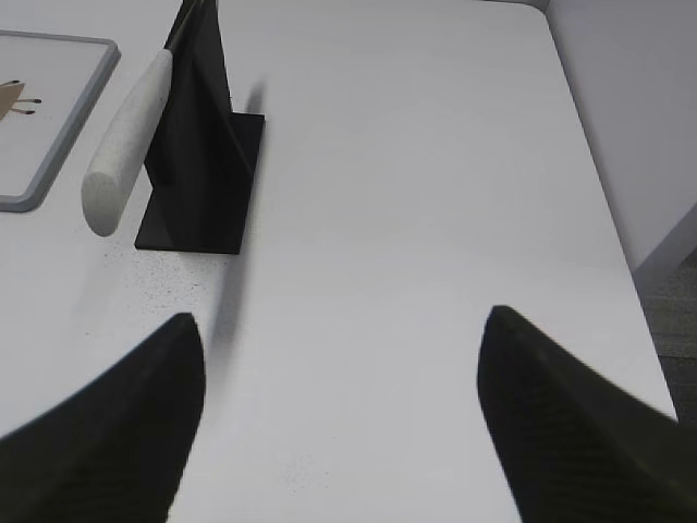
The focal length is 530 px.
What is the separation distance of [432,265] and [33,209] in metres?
0.319

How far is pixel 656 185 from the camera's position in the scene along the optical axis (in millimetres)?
410

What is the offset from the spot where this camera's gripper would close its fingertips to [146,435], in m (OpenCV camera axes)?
(-0.032, 0.006, -0.033)

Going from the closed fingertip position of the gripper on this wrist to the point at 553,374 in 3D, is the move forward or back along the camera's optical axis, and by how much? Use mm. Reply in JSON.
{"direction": "back", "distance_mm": 32}

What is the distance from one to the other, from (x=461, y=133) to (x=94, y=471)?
475 mm

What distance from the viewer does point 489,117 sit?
0.520 meters

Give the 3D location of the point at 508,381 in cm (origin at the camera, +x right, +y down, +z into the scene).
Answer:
(3.1, 2.7, 10.4)

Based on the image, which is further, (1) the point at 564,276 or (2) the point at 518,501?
(1) the point at 564,276

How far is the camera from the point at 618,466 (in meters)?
0.066

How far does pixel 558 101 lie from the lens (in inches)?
21.16

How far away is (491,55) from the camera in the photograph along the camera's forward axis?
57.8 centimetres

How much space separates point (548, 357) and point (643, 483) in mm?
34

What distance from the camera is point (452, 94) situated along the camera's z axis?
1.763ft

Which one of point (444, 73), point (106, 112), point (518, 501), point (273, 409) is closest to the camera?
point (518, 501)

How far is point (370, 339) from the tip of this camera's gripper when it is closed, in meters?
0.260

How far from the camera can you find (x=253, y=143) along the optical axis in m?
0.479

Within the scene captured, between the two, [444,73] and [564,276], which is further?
[444,73]

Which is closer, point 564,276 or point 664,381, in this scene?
point 664,381

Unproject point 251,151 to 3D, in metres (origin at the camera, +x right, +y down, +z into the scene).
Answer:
(-0.088, -0.079, 0.472)

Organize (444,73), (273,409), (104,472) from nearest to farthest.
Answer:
(104,472), (273,409), (444,73)

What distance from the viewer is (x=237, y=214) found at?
430 mm

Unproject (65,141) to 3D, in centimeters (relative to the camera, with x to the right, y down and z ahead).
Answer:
(-24.8, -8.8, 46.9)

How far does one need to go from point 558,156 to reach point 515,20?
21.7 centimetres

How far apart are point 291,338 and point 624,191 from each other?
0.303 m

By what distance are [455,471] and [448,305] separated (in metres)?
0.115

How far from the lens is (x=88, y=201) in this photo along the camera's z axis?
25.7 centimetres

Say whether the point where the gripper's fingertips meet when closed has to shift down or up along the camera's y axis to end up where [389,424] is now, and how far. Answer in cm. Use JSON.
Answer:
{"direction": "down", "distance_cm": 9.1}
